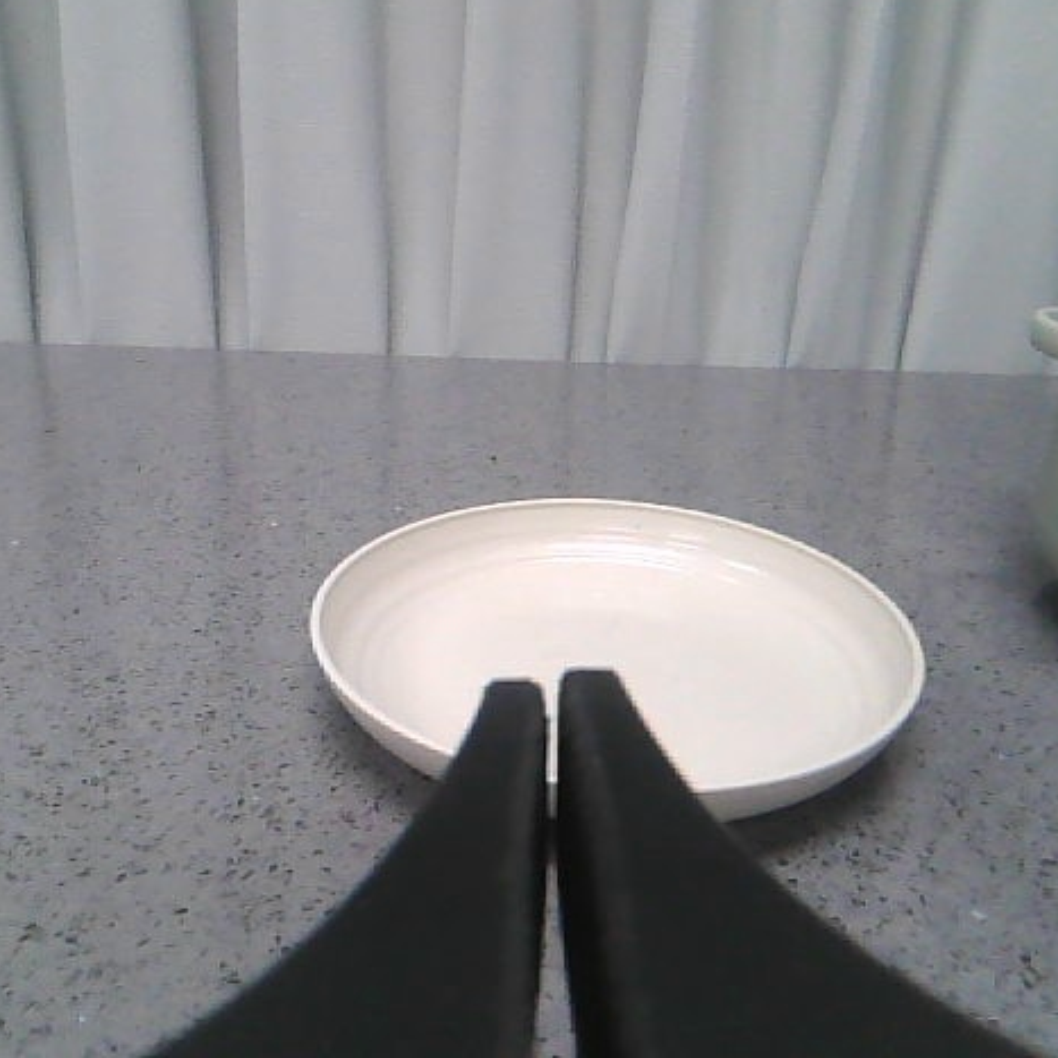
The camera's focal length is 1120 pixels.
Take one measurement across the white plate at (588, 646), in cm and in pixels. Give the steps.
Actual size ≈ 19.0 cm
Endpoints: (310, 605), (920, 696)
Apparent size = sqrt((920 - 310)^2 + (696 - 605)^2) = 617 px
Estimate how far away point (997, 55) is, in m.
0.743
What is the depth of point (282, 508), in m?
0.520
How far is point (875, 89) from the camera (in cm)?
73.5
